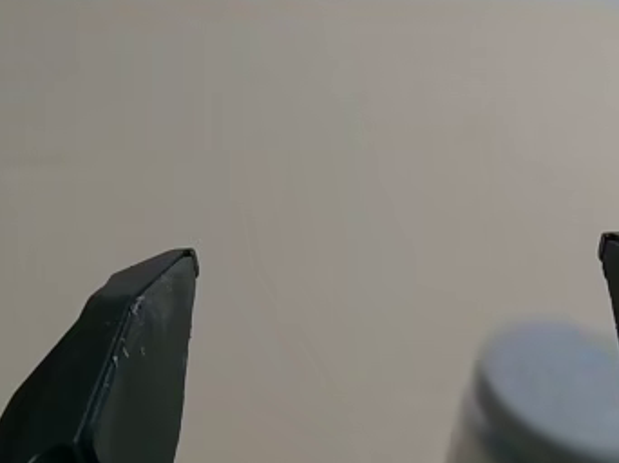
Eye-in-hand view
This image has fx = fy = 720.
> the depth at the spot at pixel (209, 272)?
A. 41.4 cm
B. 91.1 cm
A. 41.4 cm
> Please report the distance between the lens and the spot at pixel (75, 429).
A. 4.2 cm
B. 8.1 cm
B. 8.1 cm
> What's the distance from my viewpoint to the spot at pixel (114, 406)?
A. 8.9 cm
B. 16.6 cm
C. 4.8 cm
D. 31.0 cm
A. 8.9 cm
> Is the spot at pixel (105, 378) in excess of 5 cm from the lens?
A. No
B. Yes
B. Yes
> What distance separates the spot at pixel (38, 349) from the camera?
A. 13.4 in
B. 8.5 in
A. 13.4 in
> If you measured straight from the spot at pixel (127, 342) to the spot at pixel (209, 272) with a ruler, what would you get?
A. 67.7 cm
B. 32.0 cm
B. 32.0 cm
